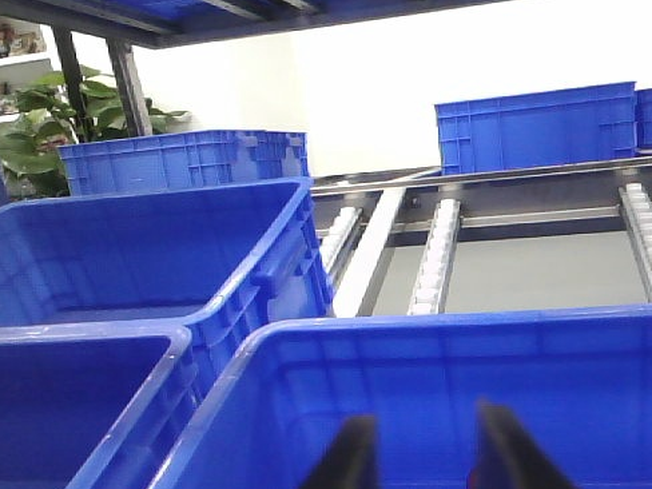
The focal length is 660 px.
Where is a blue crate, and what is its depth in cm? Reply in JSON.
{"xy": [569, 126], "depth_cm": 145.2}
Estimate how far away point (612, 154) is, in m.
1.449
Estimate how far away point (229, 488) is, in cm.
42.4
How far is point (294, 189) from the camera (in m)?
0.795
